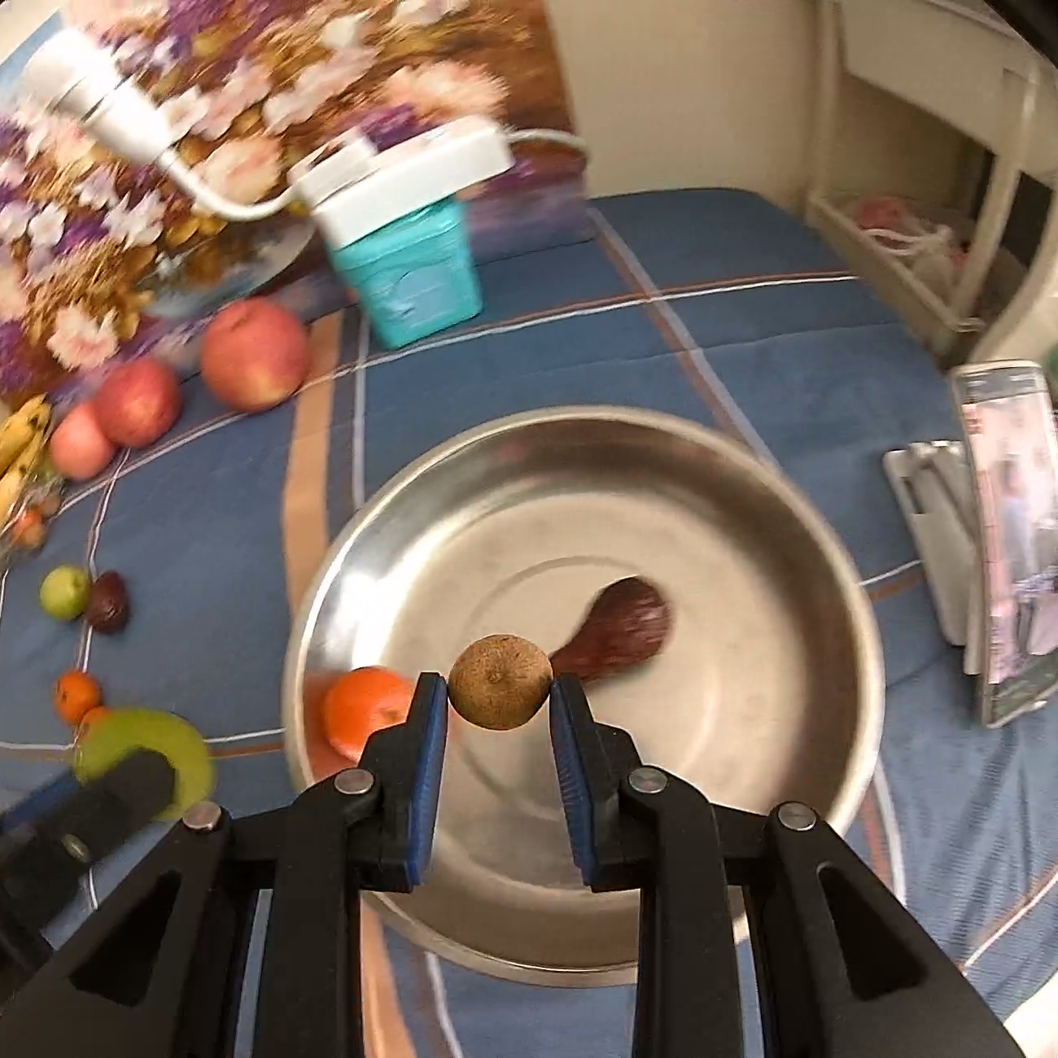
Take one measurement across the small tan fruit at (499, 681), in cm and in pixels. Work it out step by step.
Real size ≈ 2.3 cm
Endpoints: (478, 725), (521, 638)
Size in the image = √((521 − 478)² + (725 − 638)²) = 97 px
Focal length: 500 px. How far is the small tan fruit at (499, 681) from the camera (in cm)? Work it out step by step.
Depth = focal length × real size / size in the image = 500 × 2.3 / 97 = 11.9 cm
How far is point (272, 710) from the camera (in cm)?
21.3
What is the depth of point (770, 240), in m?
0.293
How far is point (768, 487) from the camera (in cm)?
17.9
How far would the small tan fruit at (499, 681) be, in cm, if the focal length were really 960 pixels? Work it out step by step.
Depth = focal length × real size / size in the image = 960 × 2.3 / 97 = 22.8 cm
